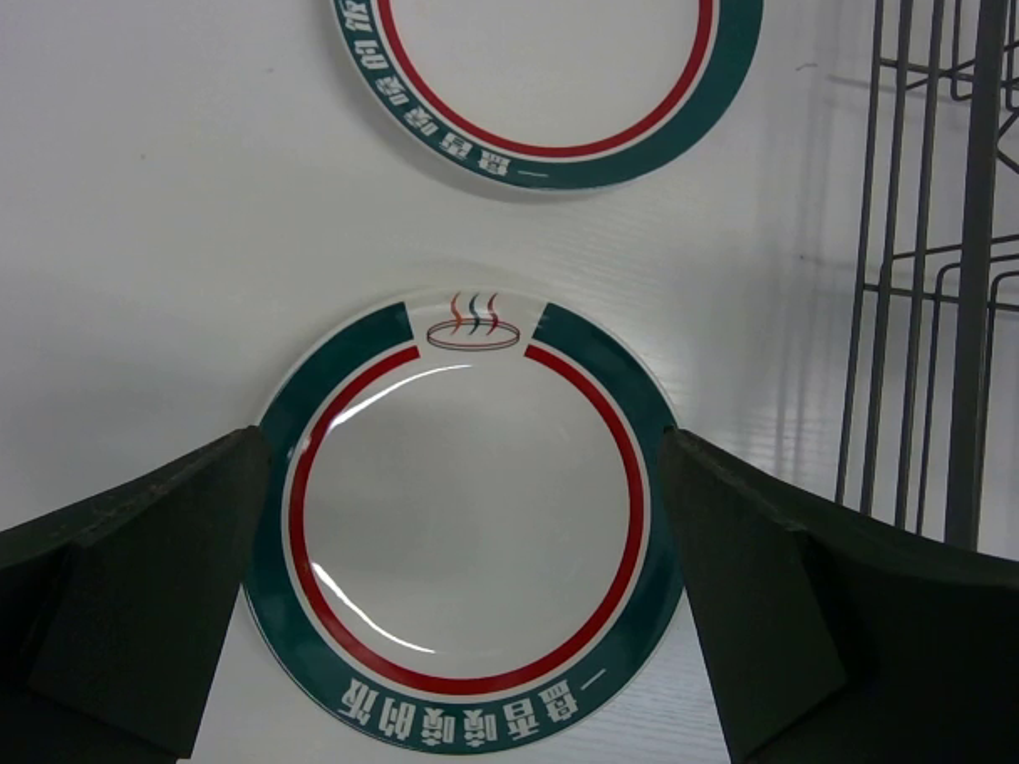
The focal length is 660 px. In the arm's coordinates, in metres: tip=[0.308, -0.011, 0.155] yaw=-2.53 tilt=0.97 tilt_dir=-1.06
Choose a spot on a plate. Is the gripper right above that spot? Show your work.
Plate: at (540, 72)
Where the gripper would land: (427, 434)
Error right in the image ≈ 0.052 m
Error up in the image ≈ 0.166 m
Image right, in the arm's axes = (cos(yaw), sin(yaw)) = (cos(-2.53), sin(-2.53)) = (-0.819, -0.574)
Image up, in the arm's axes = (-sin(yaw), cos(yaw)) = (0.574, -0.819)
Move = error right * image right + error up * image up = 0.052 * (-0.819, -0.574) + 0.166 * (0.574, -0.819) = (0.053, -0.166) m
Goal = tip + move = (0.308, -0.011) + (0.053, -0.166) = (0.361, -0.177) m
Distance to move = sqrt(0.053^2 + (-0.166)^2) = 0.174 m
Lined up (within 0.02 m)? 0.174 >= 0.02, so no
